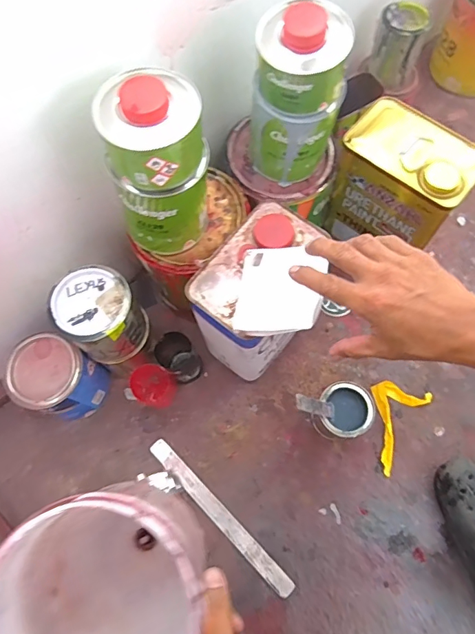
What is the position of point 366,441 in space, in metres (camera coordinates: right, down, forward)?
(0.199, 0.192, 0.694)

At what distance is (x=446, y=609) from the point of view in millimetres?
623

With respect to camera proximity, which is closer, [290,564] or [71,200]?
[71,200]

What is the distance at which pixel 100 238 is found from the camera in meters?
0.623

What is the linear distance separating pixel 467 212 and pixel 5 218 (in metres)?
0.757

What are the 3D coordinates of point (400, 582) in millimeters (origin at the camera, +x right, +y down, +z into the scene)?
(230, 375, 635)

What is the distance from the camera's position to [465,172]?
0.566 meters

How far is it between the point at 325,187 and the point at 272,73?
0.208 m

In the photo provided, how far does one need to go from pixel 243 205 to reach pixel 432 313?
0.317 metres

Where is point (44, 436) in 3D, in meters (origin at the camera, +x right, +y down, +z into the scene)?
(-0.310, 0.192, 0.721)

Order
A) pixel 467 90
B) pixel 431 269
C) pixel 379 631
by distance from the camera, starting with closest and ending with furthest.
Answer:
1. pixel 431 269
2. pixel 379 631
3. pixel 467 90

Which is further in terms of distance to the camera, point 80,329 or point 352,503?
point 352,503

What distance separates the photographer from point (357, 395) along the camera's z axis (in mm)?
626

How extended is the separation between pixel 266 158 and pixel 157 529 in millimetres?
514

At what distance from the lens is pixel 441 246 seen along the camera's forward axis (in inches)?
31.48

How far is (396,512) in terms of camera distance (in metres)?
0.664

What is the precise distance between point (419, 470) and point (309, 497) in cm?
17.2

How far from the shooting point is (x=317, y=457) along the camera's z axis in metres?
0.693

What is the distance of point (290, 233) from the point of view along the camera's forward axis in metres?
0.541

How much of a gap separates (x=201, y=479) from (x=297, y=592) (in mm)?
206

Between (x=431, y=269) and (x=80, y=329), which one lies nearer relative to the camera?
(x=431, y=269)

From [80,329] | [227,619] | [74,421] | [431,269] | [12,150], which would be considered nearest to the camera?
[227,619]

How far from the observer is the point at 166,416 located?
71.3 cm
